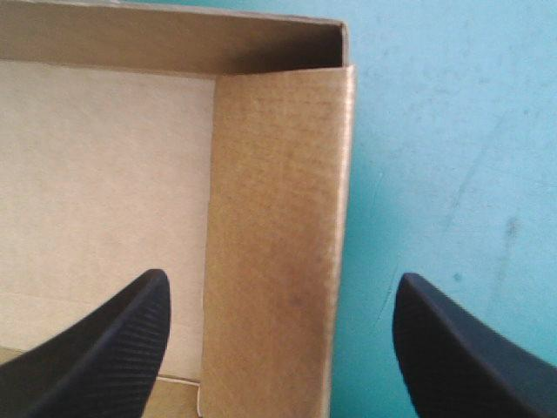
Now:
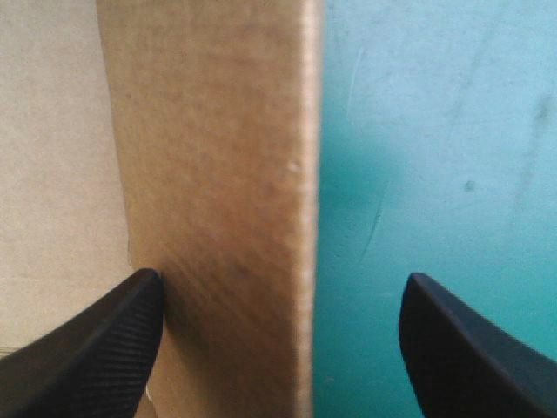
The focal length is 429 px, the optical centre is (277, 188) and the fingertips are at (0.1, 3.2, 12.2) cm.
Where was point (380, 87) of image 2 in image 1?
[393, 199]
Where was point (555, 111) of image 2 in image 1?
[521, 229]
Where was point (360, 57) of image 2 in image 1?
[380, 178]
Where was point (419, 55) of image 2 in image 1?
[422, 181]
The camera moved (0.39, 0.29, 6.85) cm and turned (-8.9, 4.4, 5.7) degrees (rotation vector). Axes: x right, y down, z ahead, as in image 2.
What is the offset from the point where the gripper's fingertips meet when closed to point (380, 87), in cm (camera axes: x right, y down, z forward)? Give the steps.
In image 1: (393, 199)
Lens distortion: small
Without the rotation = (393, 199) rotated by (8.9, -4.4, -5.7) degrees = (356, 123)
Disparity in y = 123 − 87 = 36 px
Pixels from centre = 123 − 188 = -65 px
Depth = (focal length × move down − pixels from centre × move ahead) ÷ disparity = (429 × 0.29 − (-65) × 6.85) ÷ 36 = (124.41 − (-445.25)) ÷ 36 = 569.66 ÷ 36 = 15.8 cm
Right of the camera = (x − centre x) × depth ÷ focal length = (380 − 277) × 15.8 ÷ 429 = 3.8 cm
Down from the camera = (y − centre y) × depth ÷ focal length = (87 − 188) × 15.8 ÷ 429 = -3.7 cm
Offset = (right, down, depth) − fingertips = (3.8, -3.7, 15.8) − (0.1, 3.2, 12.2) = (3.7, -6.9, 3.6) cm
Between the fingers? no
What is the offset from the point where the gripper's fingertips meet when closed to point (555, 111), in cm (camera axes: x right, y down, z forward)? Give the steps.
In image 1: (521, 229)
Lens distortion: small
Without the rotation = (521, 229) rotated by (8.9, -4.4, -5.7) degrees = (479, 140)
Disparity in x = 479 − 555 = -76 px
Pixels from centre = 479 − 277 = 202 px
Depth = (focal length × move right − pixels from centre × move ahead) ÷ disparity = (429 × 0.39 − 202 × 6.85) ÷ (-76) = (167.31 − 1383.7) ÷ (-76) = -1216.39 ÷ (-76) = 16.0 cm
Right of the camera = (x − centre x) × depth ÷ focal length = (555 − 277) × 16.0 ÷ 429 = 10.4 cm
Down from the camera = (y − centre y) × depth ÷ focal length = (111 − 188) × 16.0 ÷ 429 = -2.9 cm
Offset = (right, down, depth) − fingertips = (10.4, -2.9, 16.0) − (0.1, 3.2, 12.2) = (10.3, -6.1, 3.8) cm
Between the fingers? no
